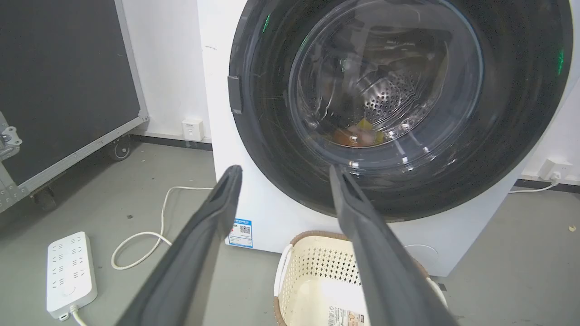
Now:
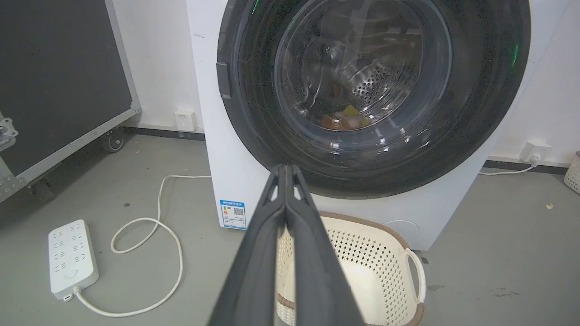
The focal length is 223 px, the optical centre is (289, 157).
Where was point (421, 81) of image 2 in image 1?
[446, 98]
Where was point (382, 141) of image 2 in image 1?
[405, 160]
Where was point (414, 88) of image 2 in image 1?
[438, 106]
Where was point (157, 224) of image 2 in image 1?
[159, 239]
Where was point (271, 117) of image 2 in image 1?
[283, 134]
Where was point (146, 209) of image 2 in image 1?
[149, 222]
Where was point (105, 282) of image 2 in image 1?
[103, 301]
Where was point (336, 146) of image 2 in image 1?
[355, 165]
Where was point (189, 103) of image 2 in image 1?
[197, 113]
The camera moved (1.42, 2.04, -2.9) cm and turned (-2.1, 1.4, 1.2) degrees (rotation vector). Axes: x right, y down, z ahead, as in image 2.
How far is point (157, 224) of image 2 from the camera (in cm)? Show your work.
In image 1: (159, 239)
Lens distortion: small
With the camera's turn undone = (159, 239) rotated by (2.1, -1.4, -1.2) degrees = (155, 234)
Disparity in y = 234 - 224 = 10 px
Pixels from centre = 234 - 157 = 77 px
Depth = (focal length * move down - pixels from centre * move ahead) / disparity = (223 * 2.04 - 77 * (-2.9)) / 10 = (454.92 - (-223.3)) / 10 = 678.22 / 10 = 67.8 cm
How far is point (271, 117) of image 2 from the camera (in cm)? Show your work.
In image 1: (283, 134)
Lens distortion: small
With the camera's turn undone = (283, 134) rotated by (2.1, -1.4, -1.2) degrees = (277, 126)
Disparity in y = 126 - 117 = 9 px, too small to triangulate
Depth ~ 43.6 cm
